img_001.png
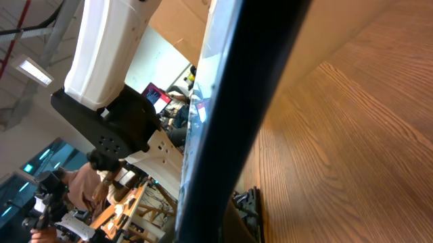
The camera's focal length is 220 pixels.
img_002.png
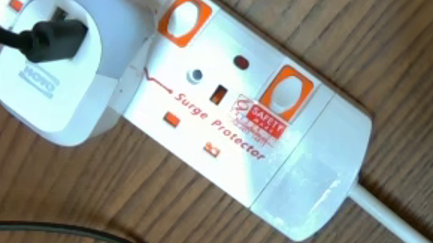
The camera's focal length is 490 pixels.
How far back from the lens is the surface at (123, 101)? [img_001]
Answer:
33.9 cm
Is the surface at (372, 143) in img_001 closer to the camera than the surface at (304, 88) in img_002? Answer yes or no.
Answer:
No
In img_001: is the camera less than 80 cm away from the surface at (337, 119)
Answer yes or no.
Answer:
Yes
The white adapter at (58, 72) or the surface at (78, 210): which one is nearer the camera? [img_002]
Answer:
The white adapter at (58, 72)
